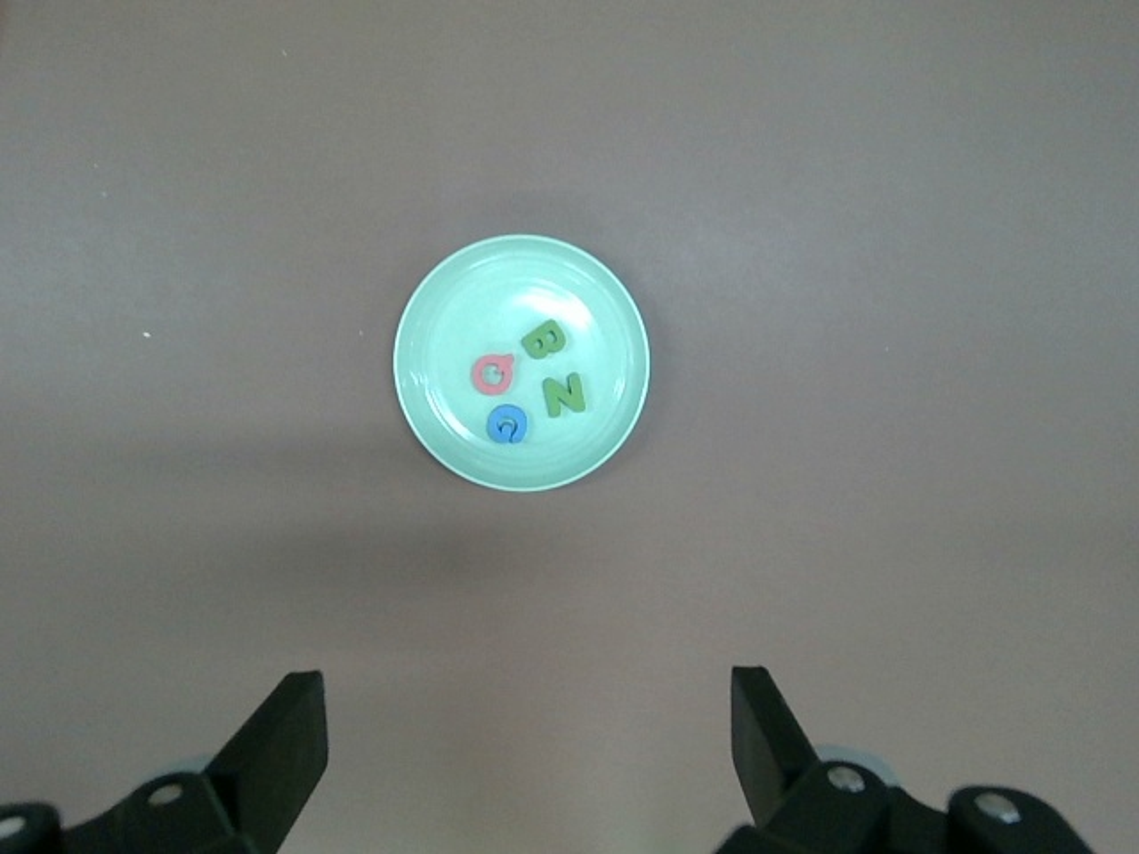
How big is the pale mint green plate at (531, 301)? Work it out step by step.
True size ≈ 19.6 cm
Opposite edges: (521, 235), (521, 490)
Size in pixels = 490 - 235 = 255 px
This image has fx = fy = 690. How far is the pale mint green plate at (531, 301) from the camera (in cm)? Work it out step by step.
Distance from the camera = focal length * true size / size in pixels = 690 * 19.6 / 255 = 53.0 cm
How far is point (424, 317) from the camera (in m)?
0.535
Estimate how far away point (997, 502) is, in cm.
57.6
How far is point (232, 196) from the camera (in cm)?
53.5
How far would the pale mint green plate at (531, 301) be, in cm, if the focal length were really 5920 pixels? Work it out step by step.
Distance from the camera = focal length * true size / size in pixels = 5920 * 19.6 / 255 = 455.0 cm
